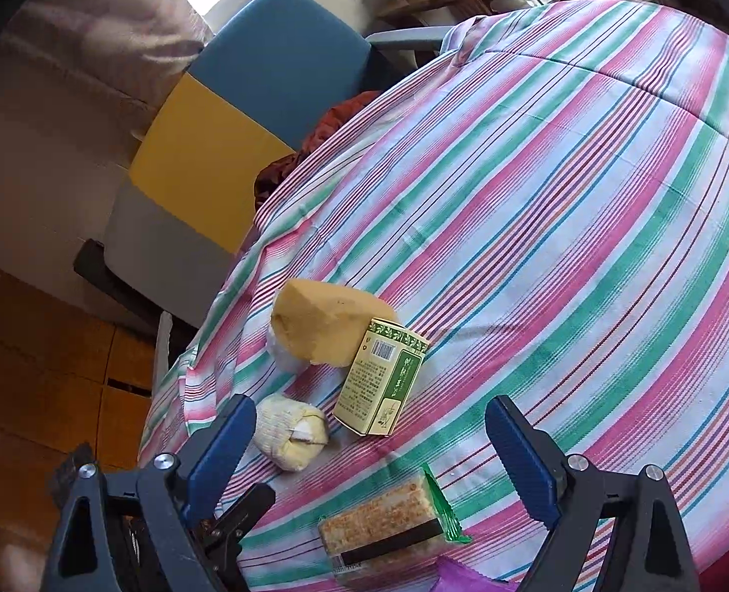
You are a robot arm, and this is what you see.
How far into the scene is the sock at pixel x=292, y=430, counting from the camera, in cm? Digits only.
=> 19.6
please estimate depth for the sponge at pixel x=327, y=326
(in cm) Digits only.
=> 16.9
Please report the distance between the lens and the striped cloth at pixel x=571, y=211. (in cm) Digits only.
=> 15.9
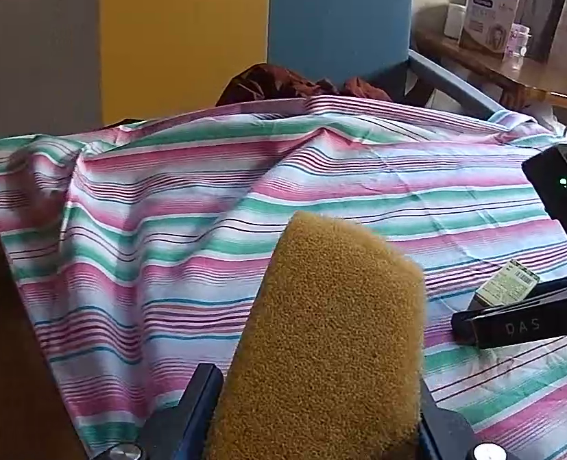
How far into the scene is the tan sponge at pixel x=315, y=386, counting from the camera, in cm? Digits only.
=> 9.2
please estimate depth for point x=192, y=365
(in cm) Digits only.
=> 22.1
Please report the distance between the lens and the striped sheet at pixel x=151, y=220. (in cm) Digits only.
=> 33.7
